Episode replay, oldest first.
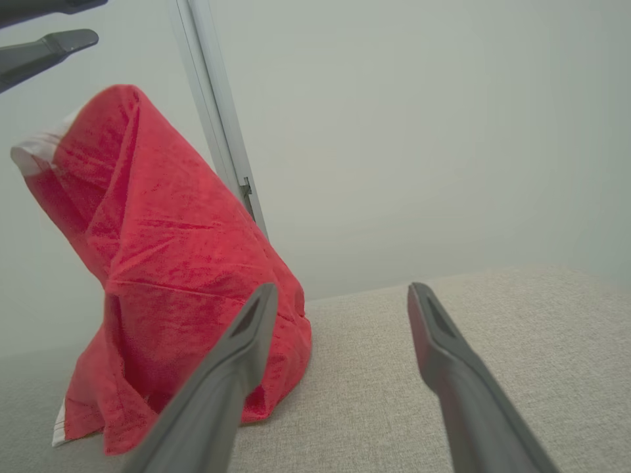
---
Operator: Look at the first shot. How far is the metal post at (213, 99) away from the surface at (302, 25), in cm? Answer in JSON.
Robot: {"estimate_cm": 21.1}
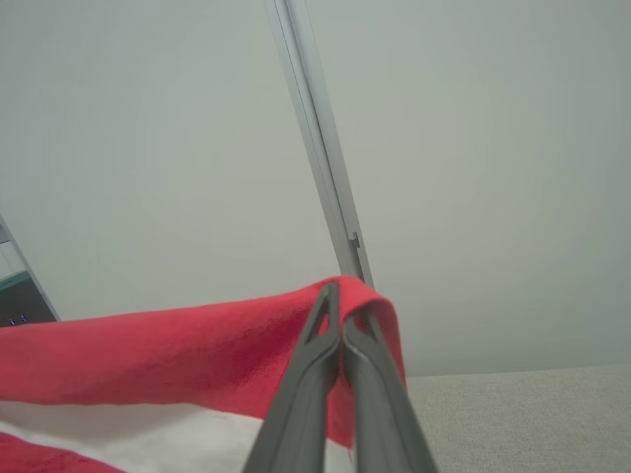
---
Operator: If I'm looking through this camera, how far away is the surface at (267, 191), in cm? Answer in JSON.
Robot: {"estimate_cm": 71.3}
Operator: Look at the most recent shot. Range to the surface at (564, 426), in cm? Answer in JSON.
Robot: {"estimate_cm": 27.5}
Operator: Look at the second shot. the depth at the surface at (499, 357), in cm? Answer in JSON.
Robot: {"estimate_cm": 63.0}
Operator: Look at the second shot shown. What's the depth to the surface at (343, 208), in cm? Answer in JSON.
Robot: {"estimate_cm": 67.3}
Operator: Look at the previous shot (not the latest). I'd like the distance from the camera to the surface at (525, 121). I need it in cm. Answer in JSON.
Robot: {"estimate_cm": 62.0}
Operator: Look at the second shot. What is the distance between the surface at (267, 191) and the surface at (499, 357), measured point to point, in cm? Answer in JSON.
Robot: {"estimate_cm": 60.2}
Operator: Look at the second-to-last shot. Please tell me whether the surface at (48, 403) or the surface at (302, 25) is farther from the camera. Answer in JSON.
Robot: {"estimate": "surface at (302, 25)"}
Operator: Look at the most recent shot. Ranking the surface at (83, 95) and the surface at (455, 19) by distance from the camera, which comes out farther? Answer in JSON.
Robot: {"estimate": "surface at (83, 95)"}
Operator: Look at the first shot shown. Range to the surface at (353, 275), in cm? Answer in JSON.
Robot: {"estimate_cm": 72.9}
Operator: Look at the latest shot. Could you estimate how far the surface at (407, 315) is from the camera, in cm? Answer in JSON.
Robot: {"estimate_cm": 67.7}
